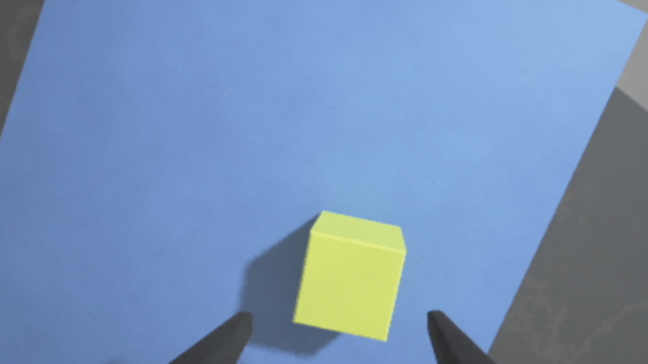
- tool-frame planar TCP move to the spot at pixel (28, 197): 0.204 meters left, 0.026 meters up
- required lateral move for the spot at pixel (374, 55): Right
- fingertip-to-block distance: 0.056 meters
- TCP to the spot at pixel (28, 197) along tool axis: 0.110 meters
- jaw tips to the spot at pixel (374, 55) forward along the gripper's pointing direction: 0.104 meters
